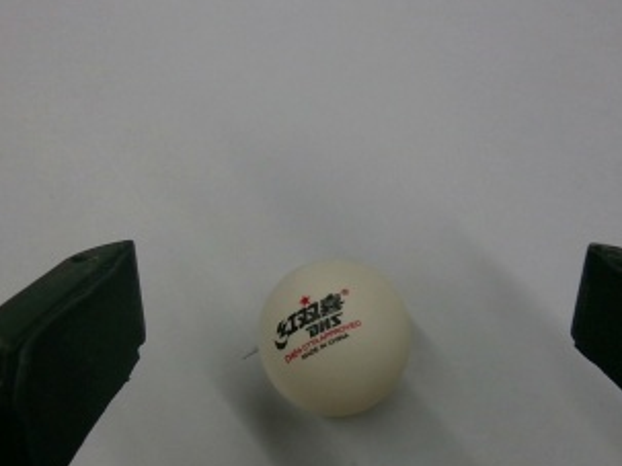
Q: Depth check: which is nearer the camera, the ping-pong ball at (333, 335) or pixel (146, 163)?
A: The ping-pong ball at (333, 335)
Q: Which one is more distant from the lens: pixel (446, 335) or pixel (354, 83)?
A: Pixel (354, 83)
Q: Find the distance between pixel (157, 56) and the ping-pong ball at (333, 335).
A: 151 mm
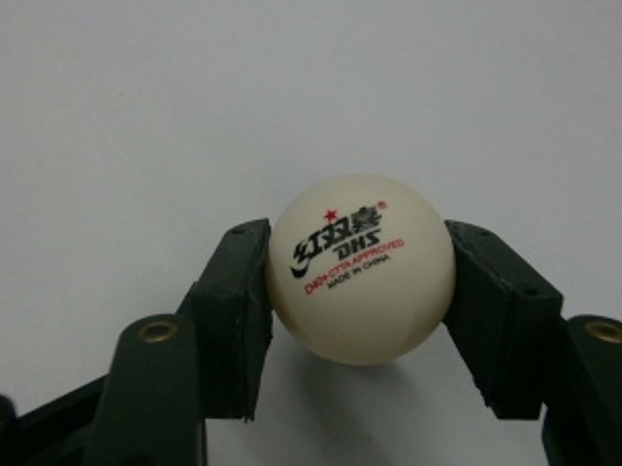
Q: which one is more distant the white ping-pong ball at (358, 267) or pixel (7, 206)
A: Pixel (7, 206)
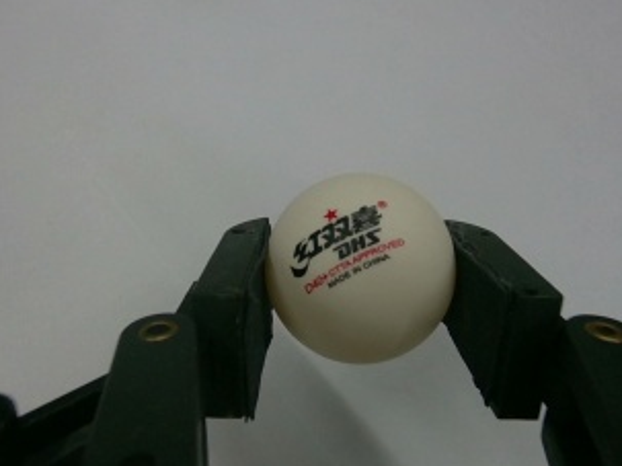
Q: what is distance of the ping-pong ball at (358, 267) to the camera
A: 69 mm
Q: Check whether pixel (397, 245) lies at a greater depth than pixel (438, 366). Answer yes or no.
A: No
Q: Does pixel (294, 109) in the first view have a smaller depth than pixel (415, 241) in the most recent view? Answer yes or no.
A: No
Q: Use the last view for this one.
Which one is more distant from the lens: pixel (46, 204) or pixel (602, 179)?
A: Pixel (602, 179)
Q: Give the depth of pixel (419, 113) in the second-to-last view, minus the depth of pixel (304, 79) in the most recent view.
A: -45 mm
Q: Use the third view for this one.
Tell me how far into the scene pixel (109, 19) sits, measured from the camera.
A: 222 mm
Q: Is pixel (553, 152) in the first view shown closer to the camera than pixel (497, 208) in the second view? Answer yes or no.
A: No
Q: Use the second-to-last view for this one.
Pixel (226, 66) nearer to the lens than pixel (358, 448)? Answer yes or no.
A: No
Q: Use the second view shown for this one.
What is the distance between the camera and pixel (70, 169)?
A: 144 mm
